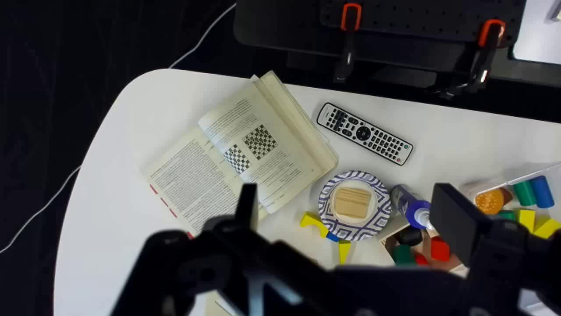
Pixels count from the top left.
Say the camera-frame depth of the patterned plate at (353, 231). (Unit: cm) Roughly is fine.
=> Around 67cm
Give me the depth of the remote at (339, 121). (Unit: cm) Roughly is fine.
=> Around 67cm
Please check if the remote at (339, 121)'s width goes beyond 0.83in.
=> Yes
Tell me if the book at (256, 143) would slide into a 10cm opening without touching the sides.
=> No
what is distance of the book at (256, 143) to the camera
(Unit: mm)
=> Around 639mm
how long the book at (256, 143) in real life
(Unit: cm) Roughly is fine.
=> Around 35cm
